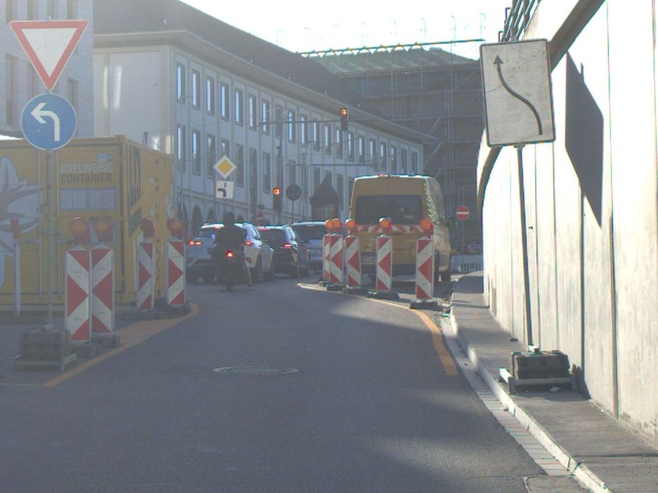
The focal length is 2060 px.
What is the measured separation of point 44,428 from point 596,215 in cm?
521

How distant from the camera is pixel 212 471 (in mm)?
12413

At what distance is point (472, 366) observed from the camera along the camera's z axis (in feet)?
69.9

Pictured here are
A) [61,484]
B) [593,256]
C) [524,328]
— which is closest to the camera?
[61,484]

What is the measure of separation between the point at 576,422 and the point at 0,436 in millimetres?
4094

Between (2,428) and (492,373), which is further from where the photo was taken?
(492,373)

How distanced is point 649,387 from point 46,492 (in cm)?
445

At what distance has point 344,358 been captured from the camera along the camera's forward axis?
22.8 meters

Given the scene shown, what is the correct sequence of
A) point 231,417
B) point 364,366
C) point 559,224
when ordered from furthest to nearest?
point 364,366, point 559,224, point 231,417

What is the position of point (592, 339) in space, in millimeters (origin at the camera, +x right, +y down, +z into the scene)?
(2190, 774, 17242)

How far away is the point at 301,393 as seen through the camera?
1826 centimetres

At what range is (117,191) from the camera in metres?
31.9

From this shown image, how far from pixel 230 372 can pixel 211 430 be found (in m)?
5.27

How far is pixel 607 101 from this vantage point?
15.7m

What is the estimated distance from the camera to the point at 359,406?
55.9 ft

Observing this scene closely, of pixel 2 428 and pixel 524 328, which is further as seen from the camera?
pixel 524 328

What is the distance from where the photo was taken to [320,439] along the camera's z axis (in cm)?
1448

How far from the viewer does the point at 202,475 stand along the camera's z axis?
1223cm

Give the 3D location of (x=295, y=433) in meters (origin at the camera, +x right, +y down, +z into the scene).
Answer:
(-0.24, 1.34, 14.77)

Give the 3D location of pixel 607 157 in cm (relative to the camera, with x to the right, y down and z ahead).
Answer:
(212, -67, 1578)

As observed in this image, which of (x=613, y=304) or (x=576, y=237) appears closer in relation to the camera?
(x=613, y=304)

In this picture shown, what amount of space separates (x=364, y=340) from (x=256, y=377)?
6116 millimetres

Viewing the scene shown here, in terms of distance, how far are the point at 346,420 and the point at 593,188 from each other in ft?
10.2
